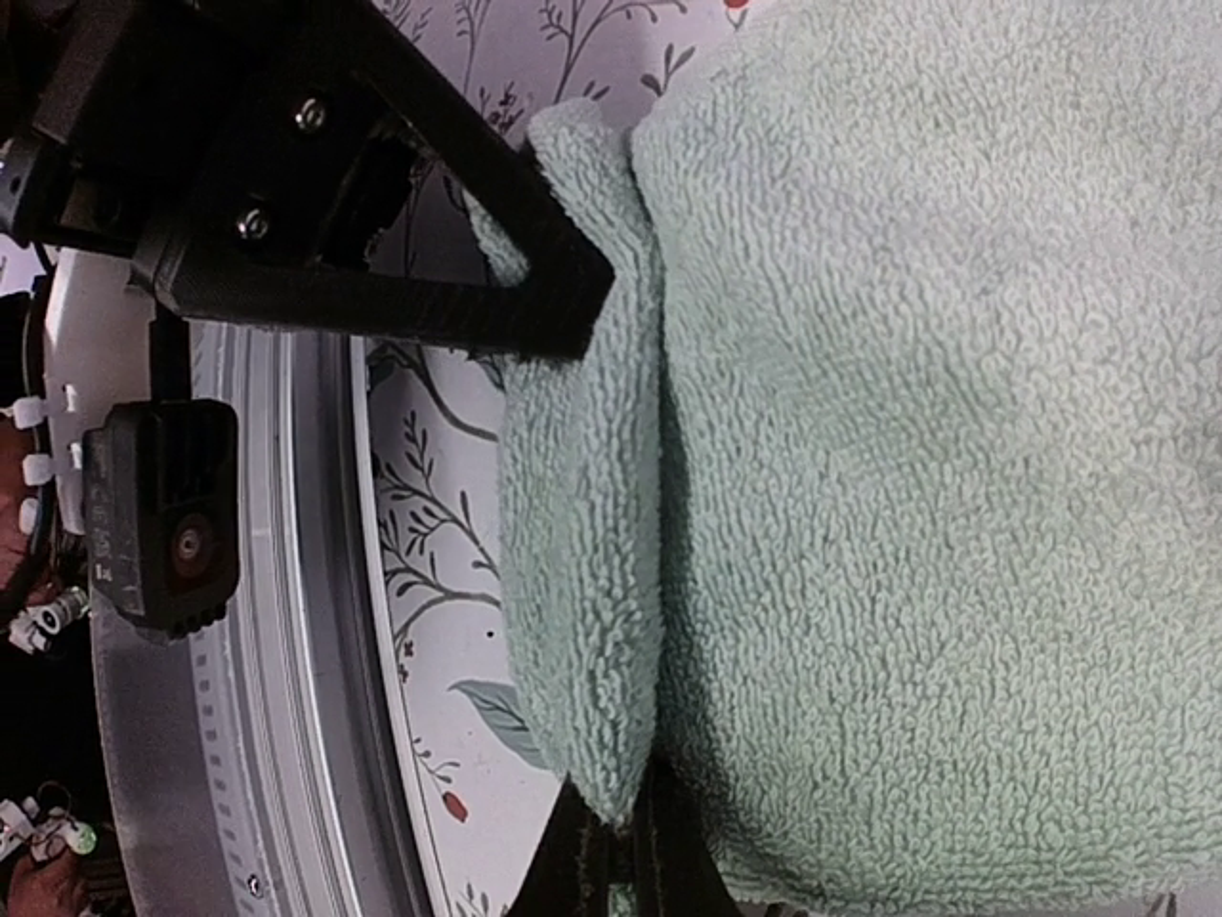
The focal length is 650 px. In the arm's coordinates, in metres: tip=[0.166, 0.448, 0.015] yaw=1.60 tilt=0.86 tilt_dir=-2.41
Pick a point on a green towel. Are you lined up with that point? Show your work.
Green towel: at (863, 507)
Going straight down, the gripper lands at: (649, 775)
Gap right in the picture ≈ 0.036 m
Gap up in the picture ≈ 0.043 m
Picture right, in the arm's axes = (cos(yaw), sin(yaw)) = (cos(1.60), sin(1.60)) = (-0.029, 1.000)
Picture up, in the arm's axes = (-sin(yaw), cos(yaw)) = (-1.000, -0.029)
Move = gap right * picture right + gap up * picture up = 0.036 * (-0.029, 1.000) + 0.043 * (-1.000, -0.029) = (-0.044, 0.035) m
New position = tip + move = (0.166, 0.448) + (-0.044, 0.035) = (0.122, 0.483) m
Distance to move = sqrt((-0.044)^2 + 0.035^2) = 0.056 m
Lined up (within 0.02 m)? 0.056 >= 0.02, so no
